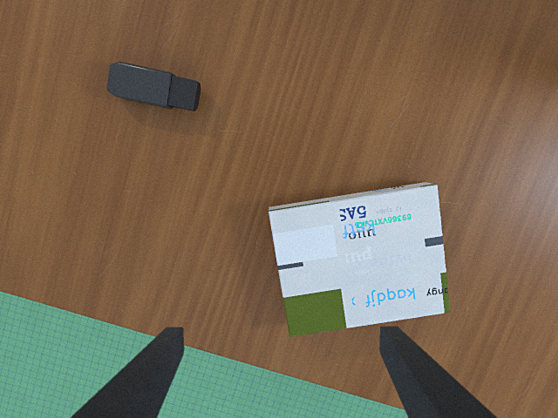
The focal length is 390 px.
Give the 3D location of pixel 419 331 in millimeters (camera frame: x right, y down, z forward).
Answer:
(105, 91, 293)

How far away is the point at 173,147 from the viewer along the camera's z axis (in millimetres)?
272

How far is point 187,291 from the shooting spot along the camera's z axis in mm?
287

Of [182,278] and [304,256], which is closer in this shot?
[304,256]

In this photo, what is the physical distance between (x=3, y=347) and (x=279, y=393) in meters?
0.816

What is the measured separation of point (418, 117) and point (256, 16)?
12.8 centimetres

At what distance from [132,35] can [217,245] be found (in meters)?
0.152

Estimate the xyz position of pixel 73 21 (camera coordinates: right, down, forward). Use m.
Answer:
(-0.135, -0.124, 0.259)

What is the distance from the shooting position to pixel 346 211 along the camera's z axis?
257mm

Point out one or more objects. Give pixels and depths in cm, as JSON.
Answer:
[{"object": "box", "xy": [361, 259], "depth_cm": 26.2}, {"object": "plug", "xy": [153, 86], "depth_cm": 24.8}]

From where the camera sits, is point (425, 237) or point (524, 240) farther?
point (524, 240)

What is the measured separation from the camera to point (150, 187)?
0.904 feet

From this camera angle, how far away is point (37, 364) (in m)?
1.153

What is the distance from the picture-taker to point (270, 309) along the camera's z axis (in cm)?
28.9

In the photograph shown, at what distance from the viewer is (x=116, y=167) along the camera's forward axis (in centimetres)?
27.3

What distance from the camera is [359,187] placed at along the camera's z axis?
0.277 metres

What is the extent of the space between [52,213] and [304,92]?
196 millimetres
